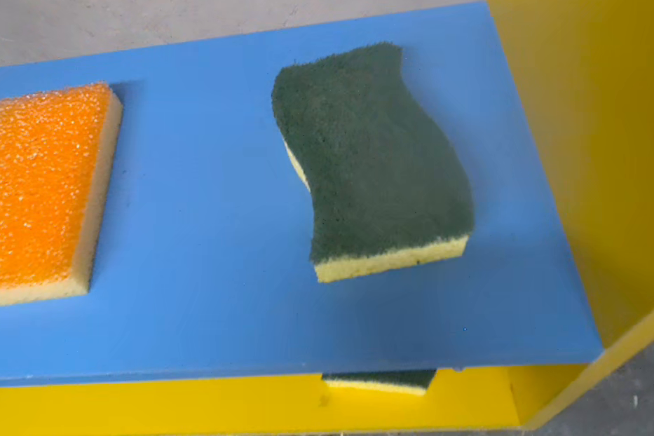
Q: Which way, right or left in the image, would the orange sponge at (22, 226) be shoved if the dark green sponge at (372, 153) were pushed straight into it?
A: Left
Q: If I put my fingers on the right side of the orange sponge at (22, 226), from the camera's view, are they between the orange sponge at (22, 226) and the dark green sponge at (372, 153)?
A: Yes
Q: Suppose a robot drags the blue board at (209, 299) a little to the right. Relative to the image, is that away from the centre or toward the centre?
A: Toward the centre
